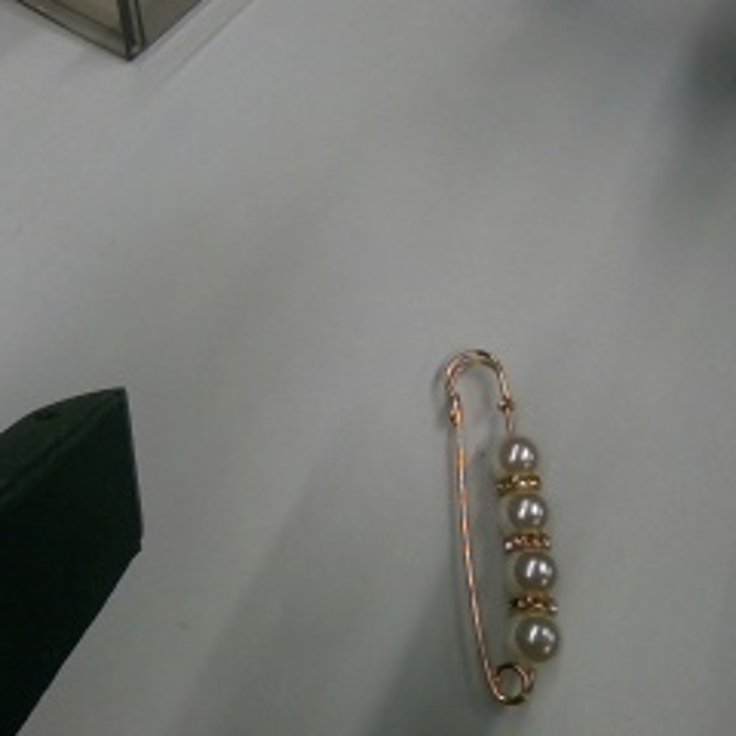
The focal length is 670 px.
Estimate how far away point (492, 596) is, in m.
0.144
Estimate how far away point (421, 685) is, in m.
0.135
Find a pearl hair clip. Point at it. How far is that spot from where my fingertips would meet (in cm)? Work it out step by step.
Where the fingertips would meet: at (458, 412), depth ≈ 11.4 cm
Pearl hair clip: at (529, 562), depth ≈ 14.0 cm
Forward = object depth - fingertip depth = 14.0 - 11.4 = 2.6 cm
Right of the fingertips ≈ 1.7 cm
Down from the fingertips ≈ 3.4 cm
Distance = sqrt(forward^2 + right^2 + down^2) = sqrt(2.6^2 + 1.7^2 + 3.4^2) = 4.6 cm
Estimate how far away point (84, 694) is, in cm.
12.5
